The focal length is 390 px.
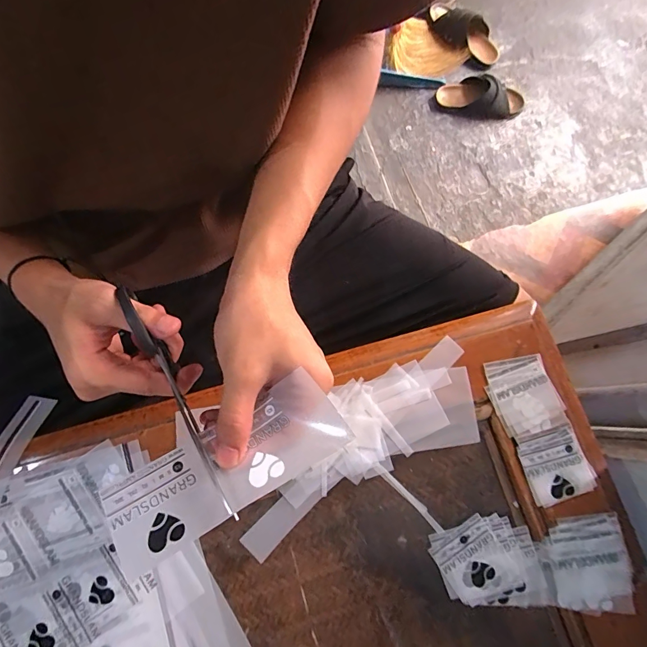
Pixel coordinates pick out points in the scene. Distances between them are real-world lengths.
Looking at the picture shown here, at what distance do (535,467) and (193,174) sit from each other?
1.331 ft

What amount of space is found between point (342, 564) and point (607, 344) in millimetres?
525

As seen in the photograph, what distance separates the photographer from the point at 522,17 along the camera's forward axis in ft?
4.354

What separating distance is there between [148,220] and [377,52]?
23.6cm

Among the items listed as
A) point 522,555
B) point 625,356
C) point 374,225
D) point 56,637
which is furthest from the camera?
point 625,356

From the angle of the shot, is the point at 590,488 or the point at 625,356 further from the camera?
the point at 625,356

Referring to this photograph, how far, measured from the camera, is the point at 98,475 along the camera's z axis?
1.109ft

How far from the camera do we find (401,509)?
39.9cm

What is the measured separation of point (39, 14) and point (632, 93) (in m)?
1.631

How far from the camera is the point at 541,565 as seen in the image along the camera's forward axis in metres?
0.375

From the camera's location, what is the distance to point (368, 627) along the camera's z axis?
382 mm

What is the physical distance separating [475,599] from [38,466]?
408 mm

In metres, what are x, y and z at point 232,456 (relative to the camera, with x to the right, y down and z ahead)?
(-0.059, 0.084, 0.244)

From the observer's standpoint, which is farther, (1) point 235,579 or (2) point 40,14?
(1) point 235,579

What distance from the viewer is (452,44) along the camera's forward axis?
4.110 feet

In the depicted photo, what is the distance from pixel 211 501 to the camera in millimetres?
240

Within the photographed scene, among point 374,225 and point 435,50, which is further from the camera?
point 435,50

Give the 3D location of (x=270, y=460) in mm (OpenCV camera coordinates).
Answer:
(-35, 87, 248)

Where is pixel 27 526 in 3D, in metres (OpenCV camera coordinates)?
(-0.262, 0.179, 0.322)

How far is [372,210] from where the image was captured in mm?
470

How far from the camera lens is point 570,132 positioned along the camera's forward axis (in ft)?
4.180

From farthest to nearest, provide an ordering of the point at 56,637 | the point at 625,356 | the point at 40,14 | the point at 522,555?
the point at 625,356 → the point at 522,555 → the point at 56,637 → the point at 40,14

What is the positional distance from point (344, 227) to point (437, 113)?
99.2 centimetres
